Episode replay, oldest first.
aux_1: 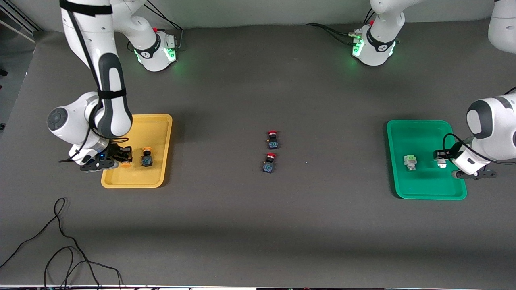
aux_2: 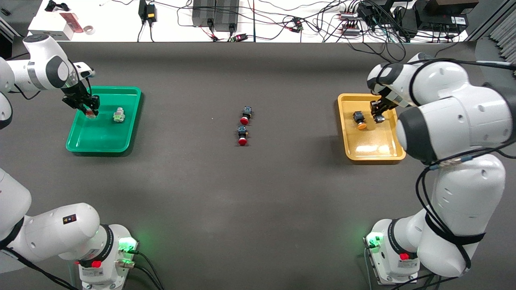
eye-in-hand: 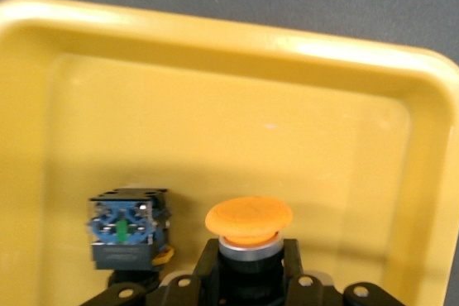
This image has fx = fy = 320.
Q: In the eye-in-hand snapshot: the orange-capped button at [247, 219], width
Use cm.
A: about 3.7 centimeters
